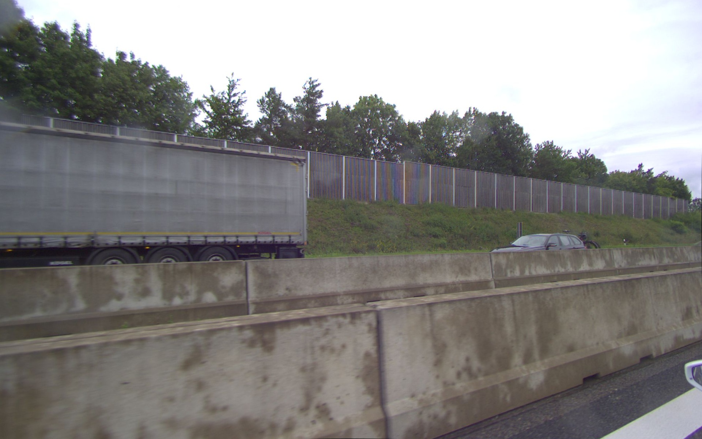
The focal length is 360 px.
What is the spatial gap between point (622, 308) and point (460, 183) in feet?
146

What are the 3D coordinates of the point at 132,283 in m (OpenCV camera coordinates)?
(-3.16, 0.84, 5.14)

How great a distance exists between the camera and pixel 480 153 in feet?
168

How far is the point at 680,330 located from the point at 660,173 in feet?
325

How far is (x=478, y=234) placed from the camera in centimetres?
3846

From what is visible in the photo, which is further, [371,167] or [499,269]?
[371,167]

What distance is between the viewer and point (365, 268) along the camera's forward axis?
7.13 m

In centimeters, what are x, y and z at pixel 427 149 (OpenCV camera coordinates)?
(937, -880, 4565)

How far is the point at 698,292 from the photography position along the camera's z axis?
5.25m

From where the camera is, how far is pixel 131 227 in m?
9.88

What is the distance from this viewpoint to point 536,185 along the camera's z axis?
55.2 meters

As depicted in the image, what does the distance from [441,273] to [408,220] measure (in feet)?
94.0

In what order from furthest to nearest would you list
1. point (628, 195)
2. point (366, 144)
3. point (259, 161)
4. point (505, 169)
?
point (628, 195) > point (505, 169) > point (366, 144) > point (259, 161)

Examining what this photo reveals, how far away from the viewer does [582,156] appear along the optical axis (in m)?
67.1

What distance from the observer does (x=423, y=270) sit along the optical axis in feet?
25.9

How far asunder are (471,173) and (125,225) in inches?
1752

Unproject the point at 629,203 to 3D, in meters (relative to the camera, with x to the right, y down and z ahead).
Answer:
(53.71, -3.39, 70.22)

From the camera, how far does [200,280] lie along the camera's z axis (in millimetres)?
5561

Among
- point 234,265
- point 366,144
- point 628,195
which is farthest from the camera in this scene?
point 628,195

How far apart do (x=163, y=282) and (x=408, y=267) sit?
4637 millimetres

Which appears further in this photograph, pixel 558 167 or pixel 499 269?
pixel 558 167

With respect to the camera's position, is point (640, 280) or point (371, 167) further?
point (371, 167)

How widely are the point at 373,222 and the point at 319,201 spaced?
21152 mm
